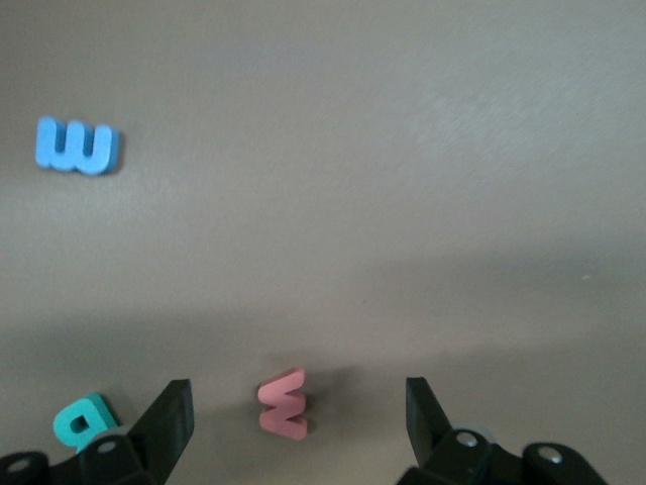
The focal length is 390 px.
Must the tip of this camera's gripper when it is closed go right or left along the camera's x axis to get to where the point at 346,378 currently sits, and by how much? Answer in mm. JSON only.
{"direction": "right", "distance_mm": 22}

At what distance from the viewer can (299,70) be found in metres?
0.199

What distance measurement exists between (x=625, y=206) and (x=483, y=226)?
7.6cm

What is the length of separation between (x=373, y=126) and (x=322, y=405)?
0.149 meters

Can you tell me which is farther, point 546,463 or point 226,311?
point 226,311

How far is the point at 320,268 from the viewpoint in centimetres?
20.4

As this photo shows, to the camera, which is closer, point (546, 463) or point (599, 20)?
point (546, 463)

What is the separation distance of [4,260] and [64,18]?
128mm

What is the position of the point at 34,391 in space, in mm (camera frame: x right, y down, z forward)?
(-154, 78, 205)

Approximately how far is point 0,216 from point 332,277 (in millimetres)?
175

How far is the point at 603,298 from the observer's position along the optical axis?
20.6 cm

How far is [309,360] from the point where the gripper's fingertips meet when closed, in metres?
0.042

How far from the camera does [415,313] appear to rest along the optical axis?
205 mm

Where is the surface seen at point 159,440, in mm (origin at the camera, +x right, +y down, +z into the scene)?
(-51, 61, 120)

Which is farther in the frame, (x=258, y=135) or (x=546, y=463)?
(x=258, y=135)

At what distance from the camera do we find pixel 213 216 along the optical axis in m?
0.202

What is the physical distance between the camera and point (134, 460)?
0.099 metres

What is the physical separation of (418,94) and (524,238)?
0.094m

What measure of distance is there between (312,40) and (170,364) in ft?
0.602

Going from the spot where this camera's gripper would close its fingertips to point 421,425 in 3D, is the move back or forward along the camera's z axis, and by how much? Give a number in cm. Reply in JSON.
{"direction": "back", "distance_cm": 3.9}

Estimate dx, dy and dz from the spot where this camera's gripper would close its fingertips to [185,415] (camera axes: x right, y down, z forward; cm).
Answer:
(-4.1, 0.3, -2.2)

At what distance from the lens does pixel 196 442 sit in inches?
8.15

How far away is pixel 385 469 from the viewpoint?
0.685ft

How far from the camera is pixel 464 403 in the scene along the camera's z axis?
0.682 feet

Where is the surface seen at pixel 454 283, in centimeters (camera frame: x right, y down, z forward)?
(6.8, 2.1, 20.5)
